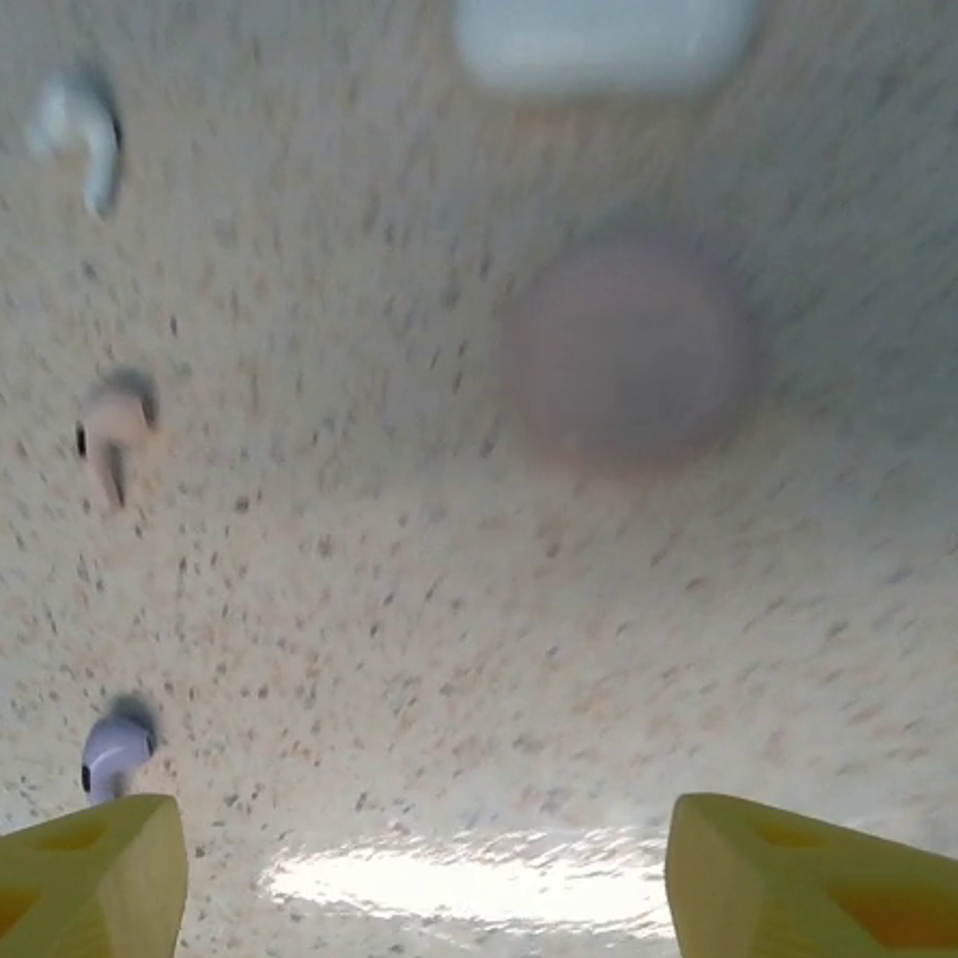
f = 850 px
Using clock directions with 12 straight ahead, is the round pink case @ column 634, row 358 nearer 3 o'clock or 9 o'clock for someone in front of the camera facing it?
9 o'clock
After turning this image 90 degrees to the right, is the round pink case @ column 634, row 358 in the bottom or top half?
bottom
